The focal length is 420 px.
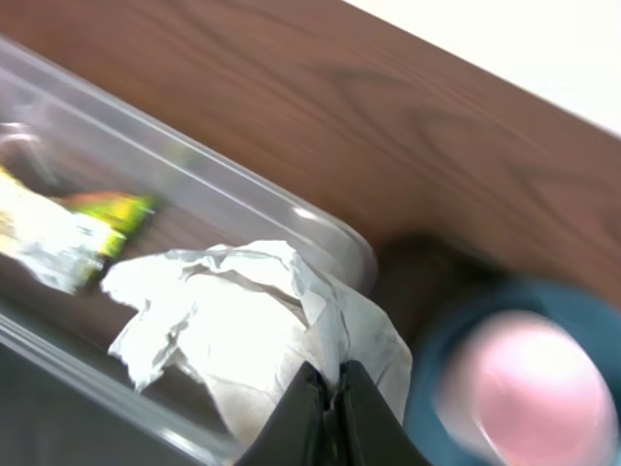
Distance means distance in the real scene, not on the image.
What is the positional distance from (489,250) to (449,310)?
66 mm

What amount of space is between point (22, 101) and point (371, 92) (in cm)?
28.7

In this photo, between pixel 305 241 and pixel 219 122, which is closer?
pixel 305 241

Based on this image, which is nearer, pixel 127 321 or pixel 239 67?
pixel 127 321

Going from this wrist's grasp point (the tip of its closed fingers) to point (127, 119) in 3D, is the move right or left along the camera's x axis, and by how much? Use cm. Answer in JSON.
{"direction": "left", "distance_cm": 11.1}

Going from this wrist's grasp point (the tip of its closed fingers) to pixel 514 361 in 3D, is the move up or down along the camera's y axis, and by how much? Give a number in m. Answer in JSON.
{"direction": "down", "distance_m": 0.035}

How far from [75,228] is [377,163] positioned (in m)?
0.236

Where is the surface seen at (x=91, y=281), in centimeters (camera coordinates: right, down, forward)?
(-15.2, 3.4, 29.7)

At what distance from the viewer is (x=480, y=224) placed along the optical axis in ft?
1.153

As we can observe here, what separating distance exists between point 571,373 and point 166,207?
0.943ft

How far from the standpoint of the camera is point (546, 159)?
1.268ft

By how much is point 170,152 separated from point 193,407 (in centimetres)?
16.2

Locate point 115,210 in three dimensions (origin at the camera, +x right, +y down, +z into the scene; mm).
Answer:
(-135, -16, 298)

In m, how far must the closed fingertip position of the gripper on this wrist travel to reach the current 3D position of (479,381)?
0.152

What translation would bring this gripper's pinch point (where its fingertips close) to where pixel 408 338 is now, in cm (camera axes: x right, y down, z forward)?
(6.9, 4.4, 21.1)

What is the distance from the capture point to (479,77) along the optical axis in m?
0.421

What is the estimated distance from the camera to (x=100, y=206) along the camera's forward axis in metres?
0.295

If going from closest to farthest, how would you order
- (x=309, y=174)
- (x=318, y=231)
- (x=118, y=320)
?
(x=318, y=231) → (x=118, y=320) → (x=309, y=174)

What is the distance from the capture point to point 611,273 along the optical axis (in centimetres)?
34.5

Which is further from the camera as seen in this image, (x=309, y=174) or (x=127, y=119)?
(x=309, y=174)

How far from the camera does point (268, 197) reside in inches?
9.54

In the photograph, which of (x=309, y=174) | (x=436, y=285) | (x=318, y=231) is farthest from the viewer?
(x=309, y=174)

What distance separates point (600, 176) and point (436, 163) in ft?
0.536

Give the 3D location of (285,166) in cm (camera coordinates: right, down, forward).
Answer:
(-2.1, -5.6, 35.7)

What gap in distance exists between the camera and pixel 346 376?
0.271 ft

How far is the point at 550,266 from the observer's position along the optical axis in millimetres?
342

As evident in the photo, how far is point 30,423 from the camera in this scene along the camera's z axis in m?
0.260
